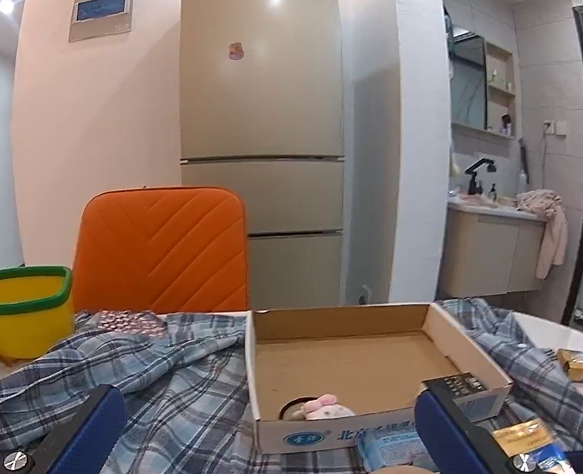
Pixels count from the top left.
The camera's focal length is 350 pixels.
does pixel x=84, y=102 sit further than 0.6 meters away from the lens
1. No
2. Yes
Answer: 2
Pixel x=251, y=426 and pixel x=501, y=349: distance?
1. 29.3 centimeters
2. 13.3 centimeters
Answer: 1
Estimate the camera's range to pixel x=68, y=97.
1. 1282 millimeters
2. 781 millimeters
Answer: 1
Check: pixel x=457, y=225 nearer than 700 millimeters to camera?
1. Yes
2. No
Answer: 2
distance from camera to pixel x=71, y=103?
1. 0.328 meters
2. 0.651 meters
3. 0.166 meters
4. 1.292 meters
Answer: 4
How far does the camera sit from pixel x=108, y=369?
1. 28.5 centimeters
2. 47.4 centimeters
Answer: 1
